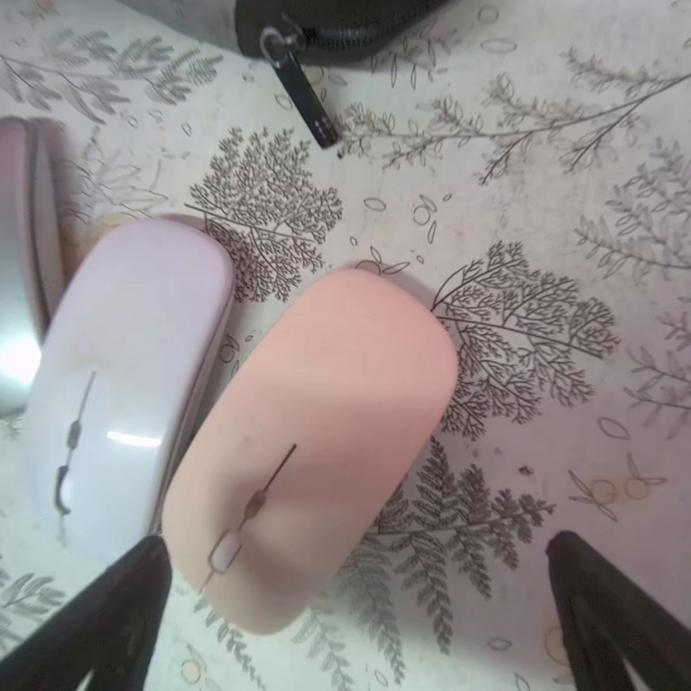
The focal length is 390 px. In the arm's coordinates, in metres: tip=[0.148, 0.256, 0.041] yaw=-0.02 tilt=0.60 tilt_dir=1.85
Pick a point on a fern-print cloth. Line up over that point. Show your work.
Fern-print cloth: pixel (627, 181)
Spot straight below the gripper: (369, 543)
Gap right in the picture ~ 0.078 m
Gap up in the picture ~ 0.101 m
Picture right, in the arm's axes = (cos(yaw), sin(yaw)) = (cos(-0.02), sin(-0.02)) = (1.000, -0.020)
Picture up, in the arm's axes = (-sin(yaw), cos(yaw)) = (0.020, 1.000)
Move = gap right * picture right + gap up * picture up = 0.078 * (1.000, -0.020) + 0.101 * (0.020, 1.000) = (0.080, 0.099) m
New position = tip + move = (0.148, 0.256) + (0.080, 0.099) = (0.228, 0.355) m
Distance to move = sqrt(0.080**2 + 0.099**2) = 0.127 m
Lined up before the move (within 0.02 m)? 0.127 >= 0.02, so no
